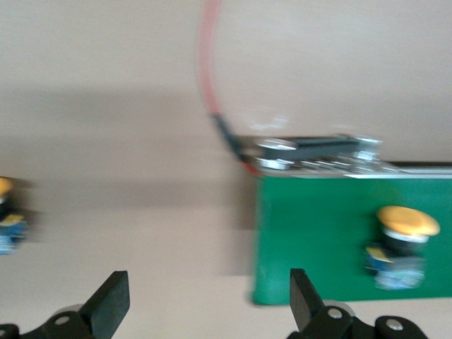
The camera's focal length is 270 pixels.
gripper approach offset of the yellow-capped button at (405, 220): 86 mm
pre-approach fingertip alignment for the yellow-capped button at (405, 220): Right 173 mm; up 11 mm
